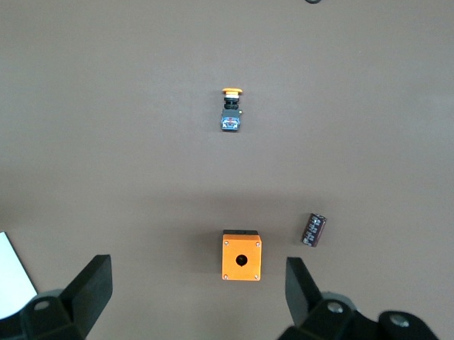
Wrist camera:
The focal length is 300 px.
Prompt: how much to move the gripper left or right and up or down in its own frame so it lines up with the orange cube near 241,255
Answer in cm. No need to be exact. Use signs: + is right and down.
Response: 5, 18

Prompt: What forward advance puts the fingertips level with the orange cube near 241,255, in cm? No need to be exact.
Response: 38

